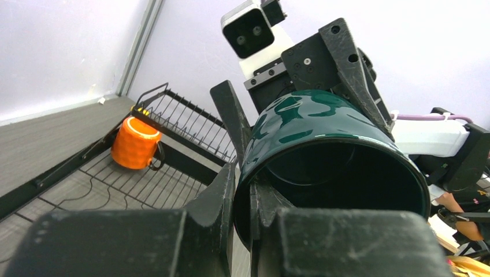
Operator: which way do i move the gripper sideways to line up with the dish rack seen at (104, 186)?
Robot: Left.
Operator: Can you tell me whether the orange mug seen at (135, 146) is more than 0.2 meters from the gripper's fingertips in a straight line? (Y/N)
Robot: Y.
